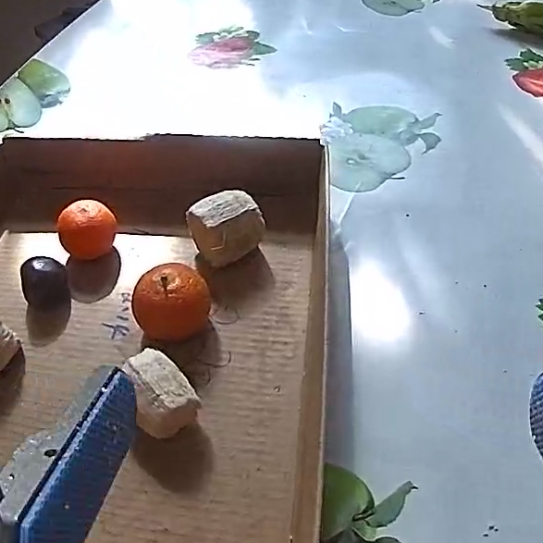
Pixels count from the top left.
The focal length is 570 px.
the beige chunk @ (226, 224) depth from viewpoint ... 0.263 metres
width of the beige chunk @ (226, 224) ... 0.035 metres
